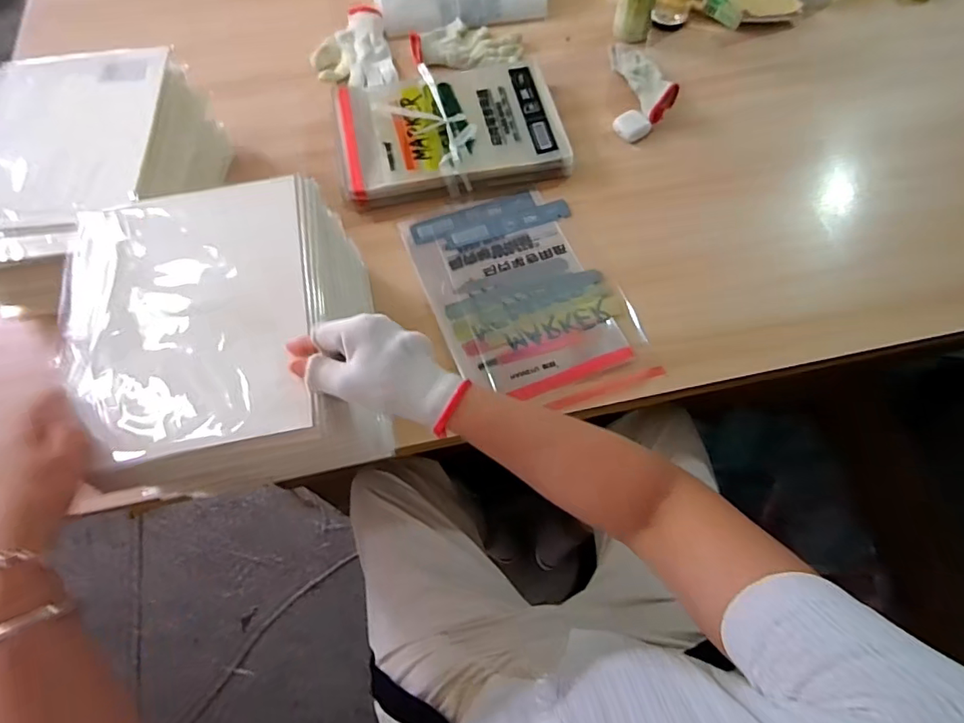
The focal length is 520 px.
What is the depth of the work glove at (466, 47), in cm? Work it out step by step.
Opposite edges: (411, 52), (520, 36)
Real size ≈ 19.1 cm
Apparent size = √((520 - 411)² + (52 - 36)²) = 110 px
Distance from the camera = focal length · real size / apparent size = 520 · 19.1 / 110 = 90.3 cm
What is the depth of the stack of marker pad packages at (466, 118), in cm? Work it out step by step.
Opposite edges: (341, 148), (560, 117)
Real size ≈ 34.2 cm
Apparent size = √((560 - 341)² + (148 - 117)²) = 221 px
Distance from the camera = focal length · real size / apparent size = 520 · 34.2 / 221 = 80.5 cm
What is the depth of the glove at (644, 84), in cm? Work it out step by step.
Opposite edges: (611, 47), (672, 106)
Real size ≈ 13.9 cm
Apparent size = √((672 - 611)² + (106 - 47)²) = 85 px
Distance from the camera = focal length · real size / apparent size = 520 · 13.9 / 85 = 85.0 cm
